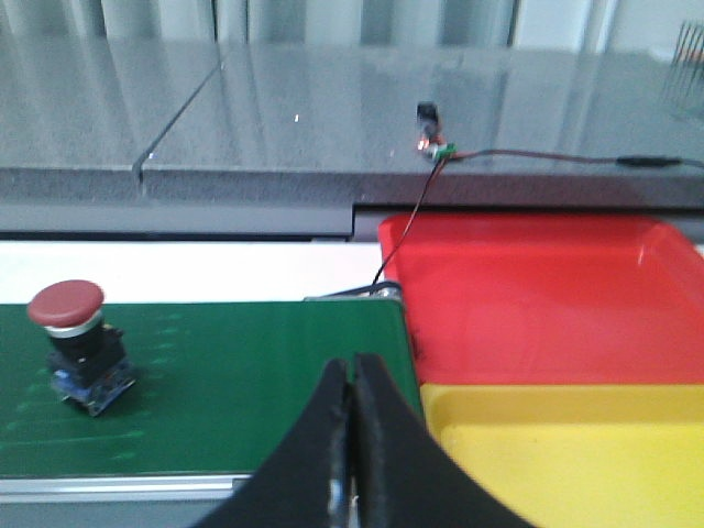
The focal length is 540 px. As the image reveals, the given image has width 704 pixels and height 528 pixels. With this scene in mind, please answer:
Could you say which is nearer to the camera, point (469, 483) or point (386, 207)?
point (469, 483)

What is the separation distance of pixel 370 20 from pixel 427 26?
122 mm

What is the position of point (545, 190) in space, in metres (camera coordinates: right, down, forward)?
(0.208, -0.064, 0.577)

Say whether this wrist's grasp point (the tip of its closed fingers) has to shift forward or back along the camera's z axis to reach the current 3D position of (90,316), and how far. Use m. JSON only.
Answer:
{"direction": "forward", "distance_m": 0.163}

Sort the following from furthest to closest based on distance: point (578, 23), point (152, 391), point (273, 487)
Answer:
1. point (578, 23)
2. point (152, 391)
3. point (273, 487)

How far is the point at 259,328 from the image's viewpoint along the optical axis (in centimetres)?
39.0

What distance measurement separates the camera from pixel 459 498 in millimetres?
65

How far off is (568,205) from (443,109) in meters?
0.235

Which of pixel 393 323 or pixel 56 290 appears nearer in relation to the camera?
pixel 56 290

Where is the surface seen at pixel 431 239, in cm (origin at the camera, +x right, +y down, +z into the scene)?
(9.4, -1.4, 61.0)

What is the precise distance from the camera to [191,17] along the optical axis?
1.111 metres

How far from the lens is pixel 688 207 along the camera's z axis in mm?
596

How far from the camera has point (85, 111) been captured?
699 millimetres

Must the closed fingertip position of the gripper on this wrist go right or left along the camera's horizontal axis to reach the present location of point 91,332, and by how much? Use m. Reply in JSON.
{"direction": "left", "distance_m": 0.140}

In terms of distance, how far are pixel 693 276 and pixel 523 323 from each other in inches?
7.36

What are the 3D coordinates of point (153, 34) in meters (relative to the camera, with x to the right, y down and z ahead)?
(-0.411, -0.457, 1.152)

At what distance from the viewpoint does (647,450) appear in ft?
1.275

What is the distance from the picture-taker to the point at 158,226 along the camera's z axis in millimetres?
611

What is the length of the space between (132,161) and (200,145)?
7.6 cm

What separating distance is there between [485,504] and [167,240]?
60.3cm

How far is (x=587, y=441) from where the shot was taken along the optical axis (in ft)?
1.293

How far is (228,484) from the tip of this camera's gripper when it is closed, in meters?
0.214

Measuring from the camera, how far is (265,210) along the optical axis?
602mm

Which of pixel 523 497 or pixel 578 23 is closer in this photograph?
pixel 523 497

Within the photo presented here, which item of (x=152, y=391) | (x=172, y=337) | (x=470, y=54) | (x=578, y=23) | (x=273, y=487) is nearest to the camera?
(x=273, y=487)

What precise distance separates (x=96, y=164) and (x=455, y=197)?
0.376 metres

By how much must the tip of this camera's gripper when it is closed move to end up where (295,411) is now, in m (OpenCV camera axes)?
(-0.035, 0.066, 0.213)
